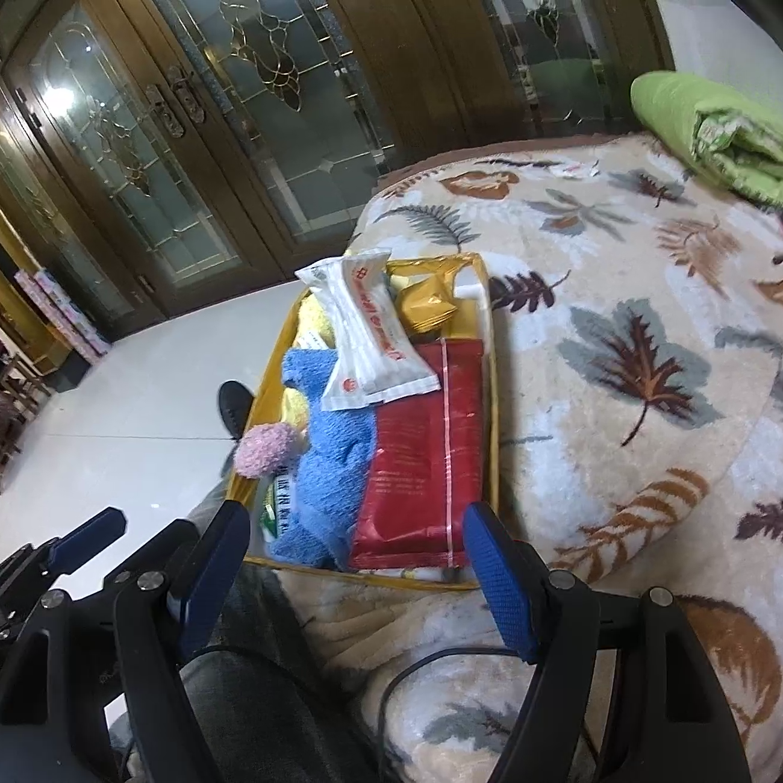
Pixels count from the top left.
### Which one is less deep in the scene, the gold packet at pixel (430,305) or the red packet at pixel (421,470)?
the red packet

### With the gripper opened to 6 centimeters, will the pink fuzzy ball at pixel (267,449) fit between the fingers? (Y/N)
Y

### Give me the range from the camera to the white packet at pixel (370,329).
about 22.6 centimeters

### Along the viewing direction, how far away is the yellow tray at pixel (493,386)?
about 23.0 centimeters

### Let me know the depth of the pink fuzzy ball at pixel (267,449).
about 24.6 centimeters

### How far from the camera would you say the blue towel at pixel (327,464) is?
about 22.5 centimeters

